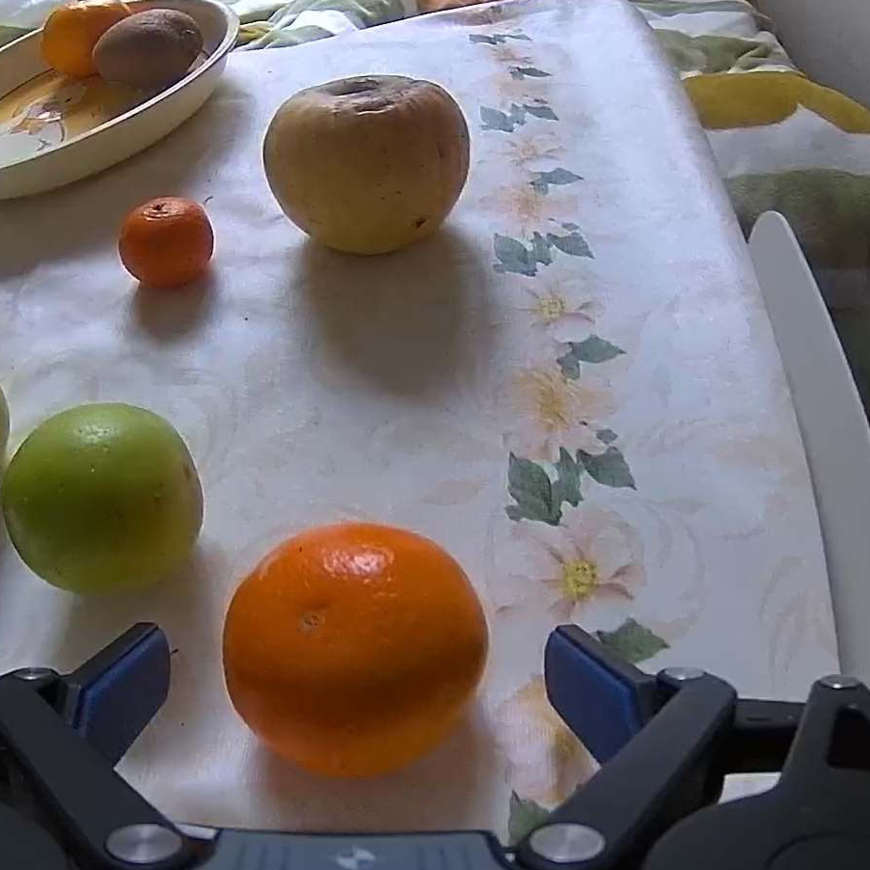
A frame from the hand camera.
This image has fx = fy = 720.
Q: If columns are counted from the image's left edge, is the brown kiwi's column number minus the orange near (355, 636)'s positive or negative?
A: Negative
Q: To move the brown kiwi off the picture by the shortest route, should it be slid right or left?
A: Left
Q: With y growing downward, would a filter keeping objects whose y is greater than the y of the orange near (355, 636) keep the brown kiwi?
A: No
Q: If the picture were flipped upside down, would the orange near (355, 636) be below the brown kiwi?
A: No
Q: If the true camera distance of the brown kiwi were mistakenly recorded as the distance of the orange near (355, 636), would the recorded value for the orange near (355, 636) be too low or too high?
A: Too high
Q: When the cream ceramic bowl near (13, 65) is dragged toward the photo's centre, which side of it leads, left or right?
A: Right
